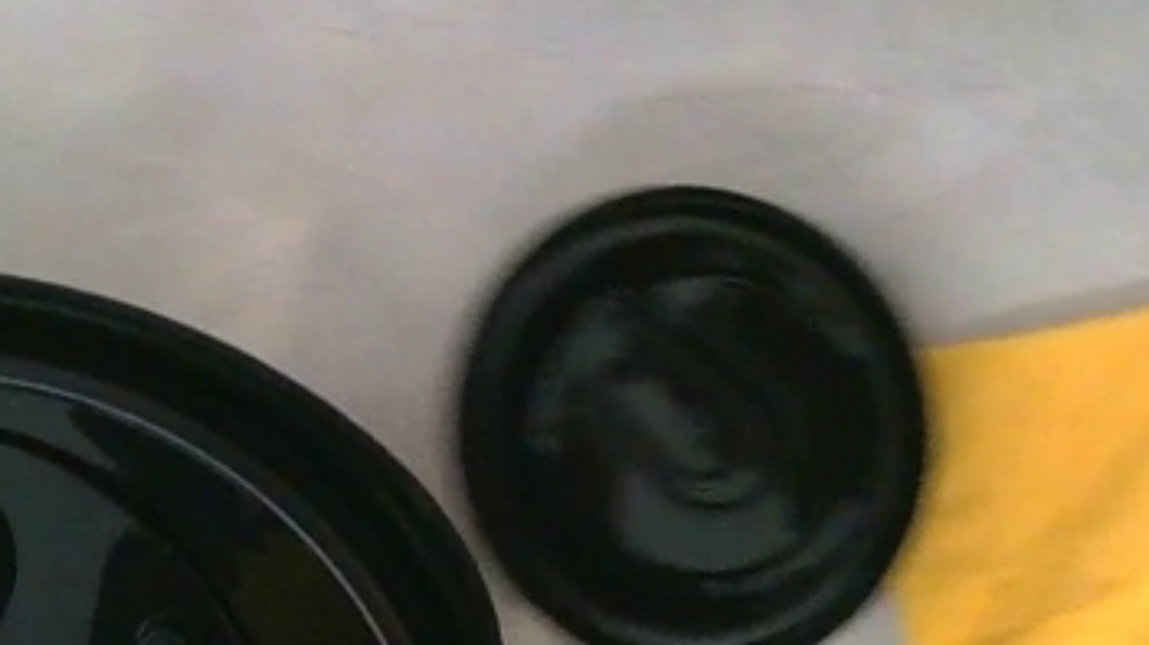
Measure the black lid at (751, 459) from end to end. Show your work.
Actual size ~ 8.5 cm
Endpoints: (481, 325), (903, 535)
Size in the image = sqrt((903 - 481)**2 + (535 - 325)**2) = 471 px
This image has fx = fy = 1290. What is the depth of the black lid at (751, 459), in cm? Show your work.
Depth = focal length * actual size / size in the image = 1290 * 8.5 / 471 = 23.3 cm
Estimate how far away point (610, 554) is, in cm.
25.4
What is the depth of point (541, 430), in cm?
25.5
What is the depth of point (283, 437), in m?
0.091
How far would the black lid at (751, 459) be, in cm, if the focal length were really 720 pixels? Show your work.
Depth = focal length * actual size / size in the image = 720 * 8.5 / 471 = 13.0 cm
